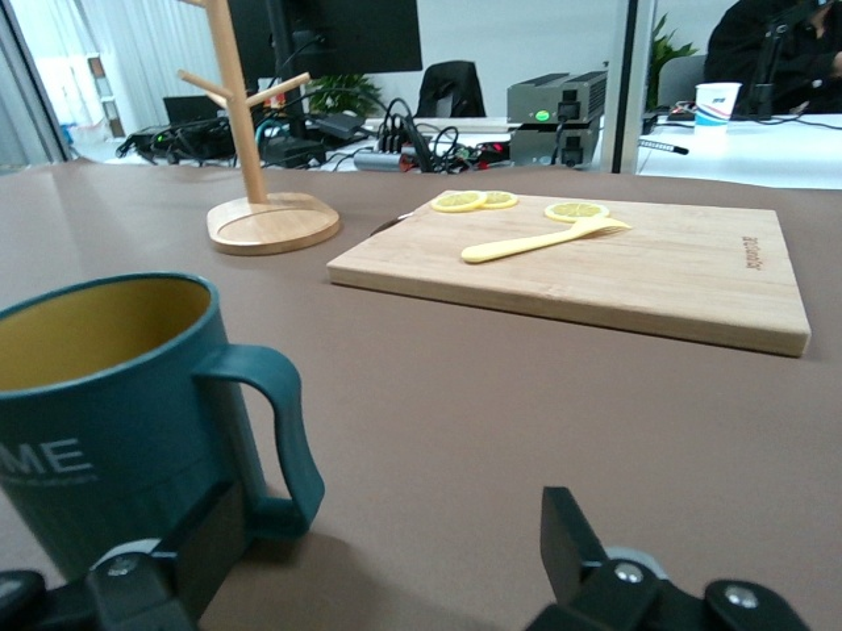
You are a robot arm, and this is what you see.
Operator: What is the handle seen at (492,250)'s position relative to the fingertips, in the tool frame? [mm] Format: JSON Positive means right and up and forward.
Robot: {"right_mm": 63, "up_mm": 97, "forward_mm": 244}
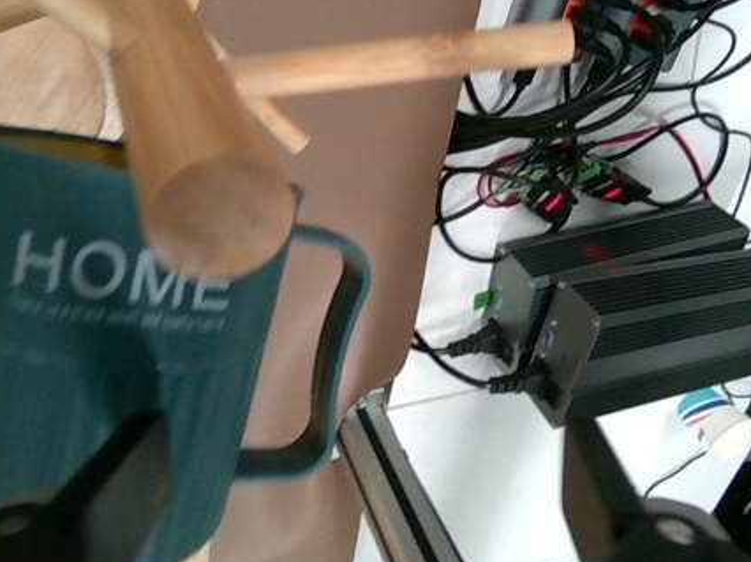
Operator: What is the handle seen at (288,462)'s position relative to the fingertips, in the tool frame? [mm] Format: JSON Count right and up and forward as positive.
Robot: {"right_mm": -26, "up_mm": -22, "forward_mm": 41}
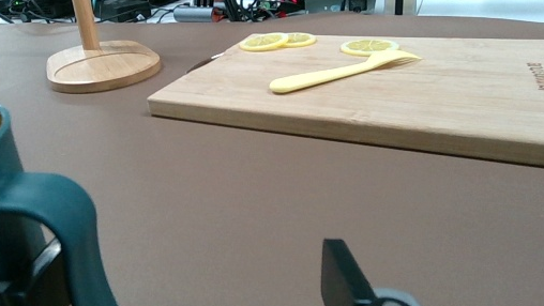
Operator: What is the handle seen at (46,198)'s position relative to the fingertips, in the tool frame? [mm] Format: JSON Positive means right and up and forward.
Robot: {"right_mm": -38, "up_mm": 42, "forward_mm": -51}
